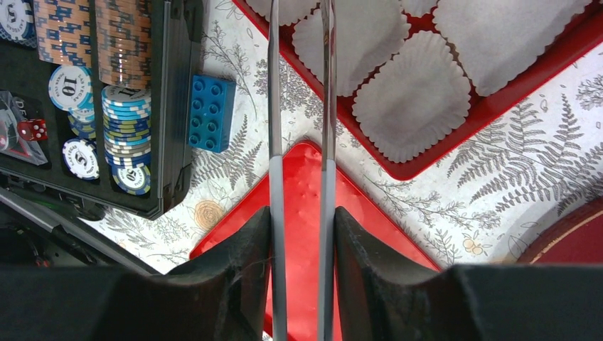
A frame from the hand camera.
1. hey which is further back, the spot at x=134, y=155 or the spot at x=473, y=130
the spot at x=134, y=155
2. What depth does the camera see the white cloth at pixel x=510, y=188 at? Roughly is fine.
10 inches
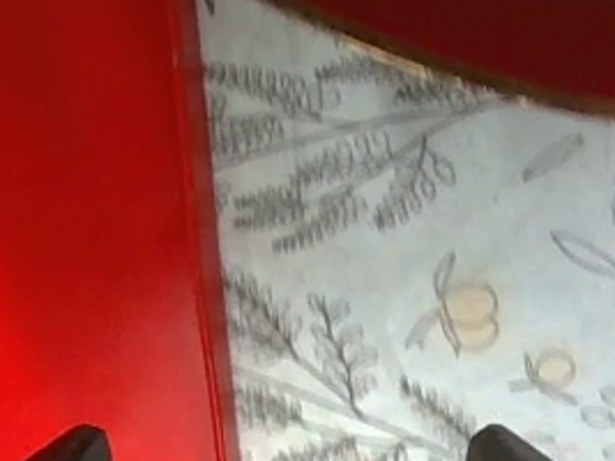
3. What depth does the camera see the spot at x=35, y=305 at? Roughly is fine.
7 inches
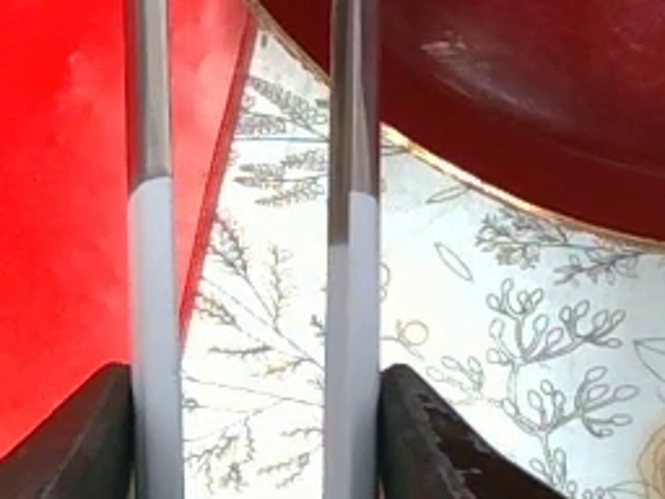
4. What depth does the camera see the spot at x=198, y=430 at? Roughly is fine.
13 inches
